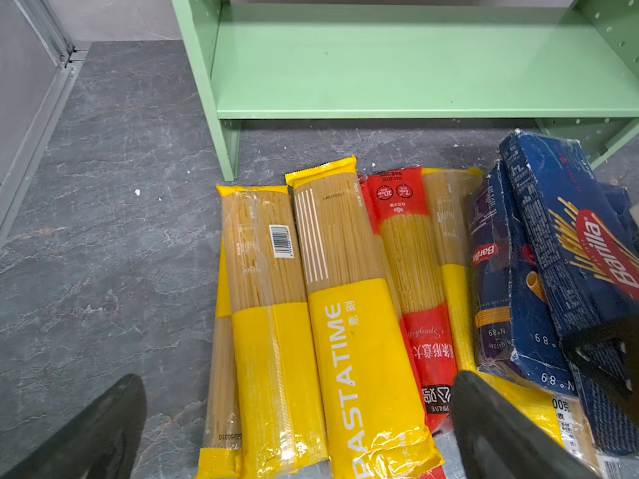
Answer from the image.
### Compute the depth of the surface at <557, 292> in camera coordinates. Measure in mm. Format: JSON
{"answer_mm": 281}

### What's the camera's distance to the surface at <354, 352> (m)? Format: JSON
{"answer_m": 0.293}

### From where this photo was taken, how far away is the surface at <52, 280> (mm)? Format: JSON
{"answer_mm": 345}

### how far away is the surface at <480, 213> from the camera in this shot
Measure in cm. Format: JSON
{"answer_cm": 35.7}

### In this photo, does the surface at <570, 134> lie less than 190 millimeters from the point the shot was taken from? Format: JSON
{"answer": false}

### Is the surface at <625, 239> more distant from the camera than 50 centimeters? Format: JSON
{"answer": false}

